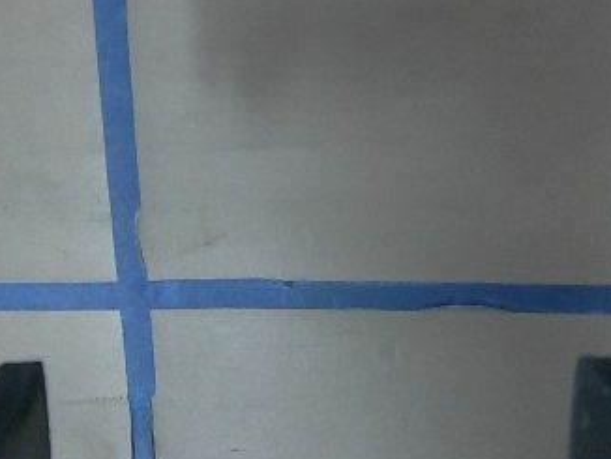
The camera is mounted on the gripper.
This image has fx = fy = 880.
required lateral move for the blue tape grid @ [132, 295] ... left
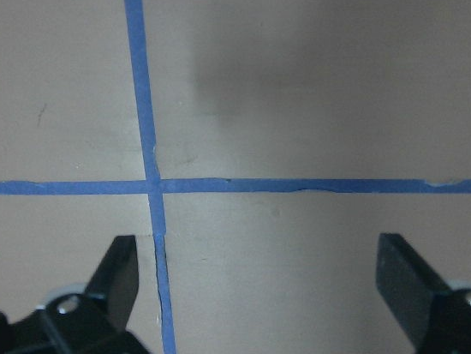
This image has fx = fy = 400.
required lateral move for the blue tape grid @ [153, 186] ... left
